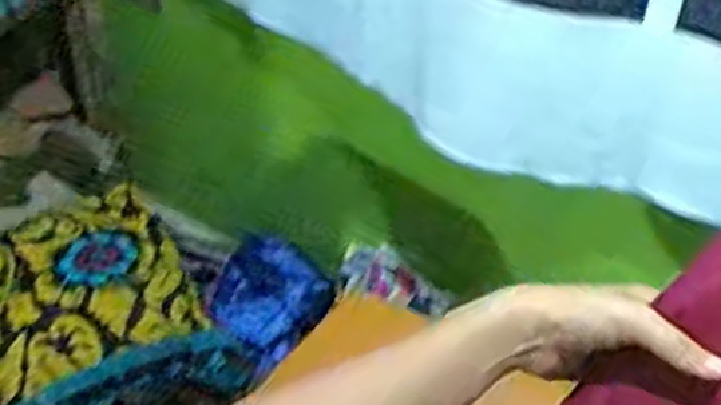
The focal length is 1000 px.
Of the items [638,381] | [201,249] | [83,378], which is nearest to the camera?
[638,381]

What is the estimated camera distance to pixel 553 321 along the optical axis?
53.3cm

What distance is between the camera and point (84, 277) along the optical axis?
110.8cm

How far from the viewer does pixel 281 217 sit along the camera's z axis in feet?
5.784

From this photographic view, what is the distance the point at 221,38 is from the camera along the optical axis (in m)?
1.670

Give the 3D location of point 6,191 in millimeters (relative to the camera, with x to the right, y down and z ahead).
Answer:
(-601, -18, 1697)

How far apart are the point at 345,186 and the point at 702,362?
1.211 m

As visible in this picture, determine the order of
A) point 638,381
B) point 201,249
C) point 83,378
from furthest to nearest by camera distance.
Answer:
point 201,249 > point 83,378 > point 638,381

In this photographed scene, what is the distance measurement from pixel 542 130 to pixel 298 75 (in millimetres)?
650

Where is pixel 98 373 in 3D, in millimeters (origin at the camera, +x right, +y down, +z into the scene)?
(-273, 178, 1044)

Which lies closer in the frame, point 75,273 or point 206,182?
point 75,273

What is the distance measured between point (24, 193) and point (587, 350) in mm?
1364

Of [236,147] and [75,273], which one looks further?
[236,147]

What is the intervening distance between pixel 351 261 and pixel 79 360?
597 millimetres

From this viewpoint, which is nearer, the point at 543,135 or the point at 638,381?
the point at 638,381

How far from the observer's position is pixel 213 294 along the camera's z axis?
1.667 meters

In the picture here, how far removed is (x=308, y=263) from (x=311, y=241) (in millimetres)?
46

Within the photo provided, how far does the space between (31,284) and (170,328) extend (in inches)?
6.40

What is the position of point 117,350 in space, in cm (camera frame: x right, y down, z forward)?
(-25.4, 15.5, 104.5)

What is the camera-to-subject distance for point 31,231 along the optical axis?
3.778ft

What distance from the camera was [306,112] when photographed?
1.694 meters

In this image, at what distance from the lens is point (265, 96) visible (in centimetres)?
171.1

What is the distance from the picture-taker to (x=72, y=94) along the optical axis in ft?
5.570
